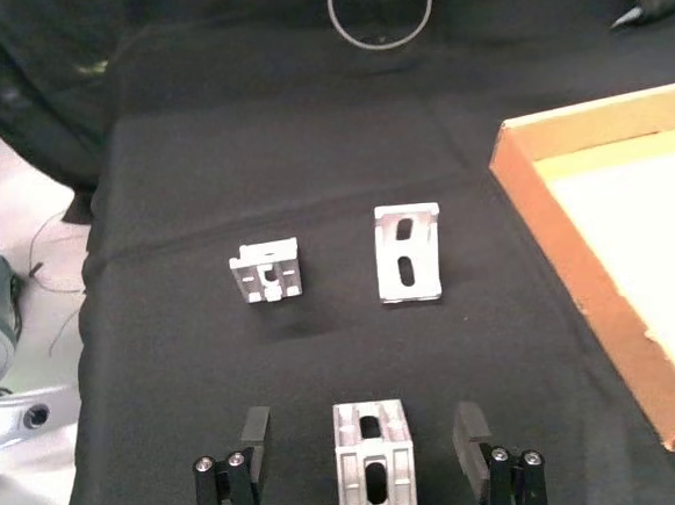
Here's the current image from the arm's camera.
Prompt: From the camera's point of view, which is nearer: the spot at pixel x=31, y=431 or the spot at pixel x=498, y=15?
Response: the spot at pixel x=498, y=15

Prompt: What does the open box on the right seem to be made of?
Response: Cardboard

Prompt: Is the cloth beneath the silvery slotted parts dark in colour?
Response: Yes, it is

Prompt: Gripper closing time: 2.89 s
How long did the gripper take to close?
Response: 2.89 s

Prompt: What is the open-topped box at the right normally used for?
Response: Holding or storing items

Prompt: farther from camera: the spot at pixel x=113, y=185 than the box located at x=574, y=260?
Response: yep

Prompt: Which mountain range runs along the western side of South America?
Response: The Andes run along the western side of South America.

